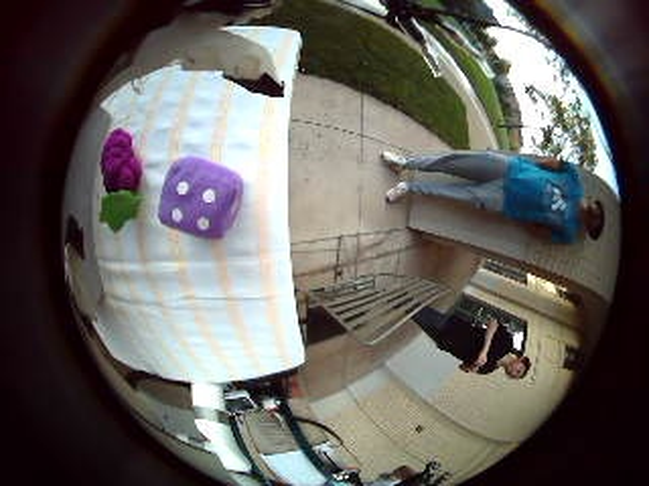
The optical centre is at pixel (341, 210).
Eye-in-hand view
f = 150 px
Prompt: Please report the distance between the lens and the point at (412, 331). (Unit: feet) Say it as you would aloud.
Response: eight feet

